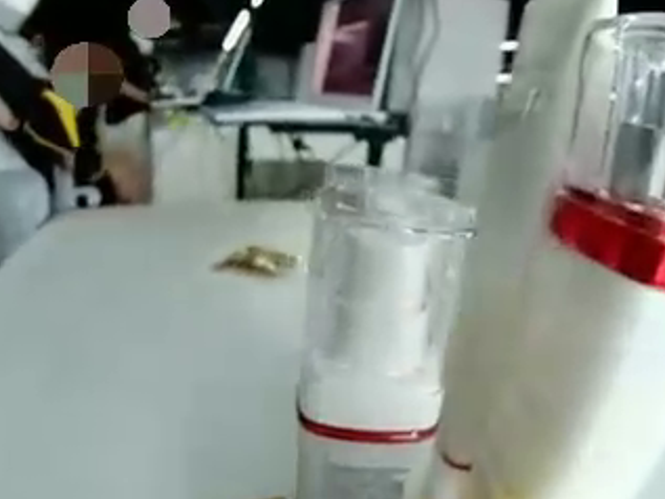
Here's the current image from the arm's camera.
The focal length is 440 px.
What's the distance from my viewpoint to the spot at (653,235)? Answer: 2.4 inches
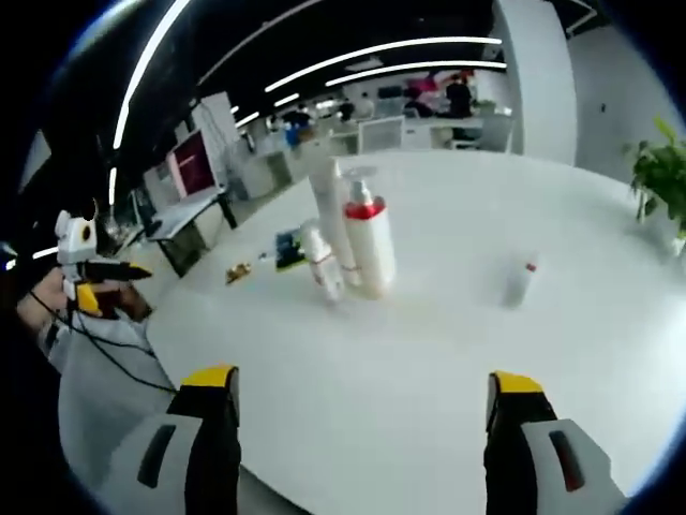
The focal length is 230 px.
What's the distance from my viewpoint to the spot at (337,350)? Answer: 10.0 inches
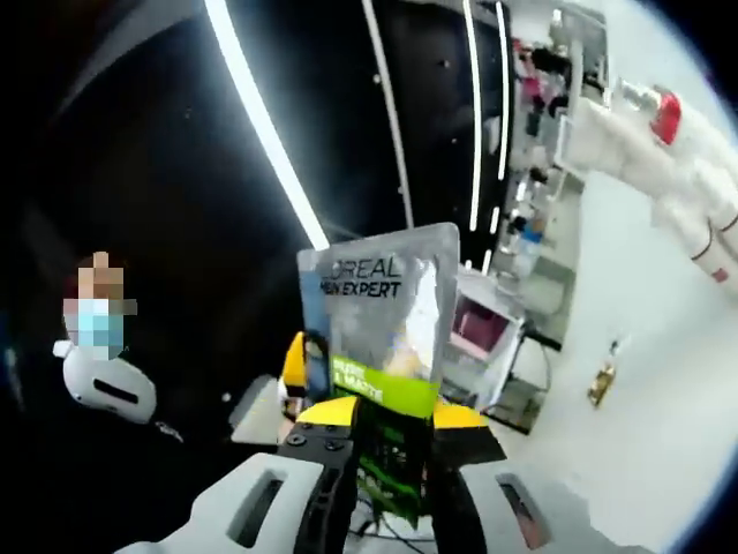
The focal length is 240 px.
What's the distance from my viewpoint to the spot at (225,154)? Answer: 54.0 inches
